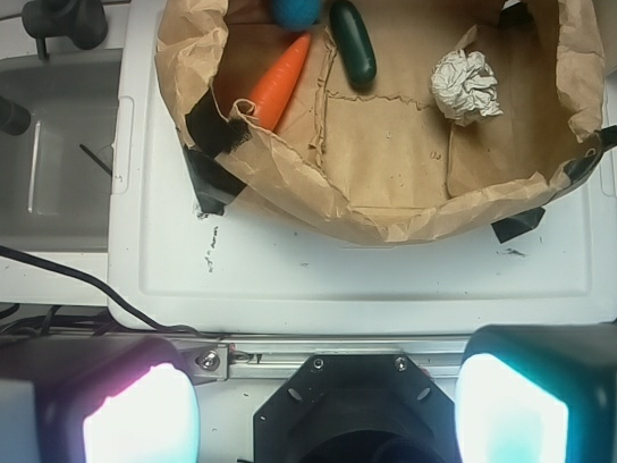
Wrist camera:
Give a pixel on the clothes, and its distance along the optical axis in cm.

can't see any clothes

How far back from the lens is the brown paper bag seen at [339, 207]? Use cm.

17.8 cm

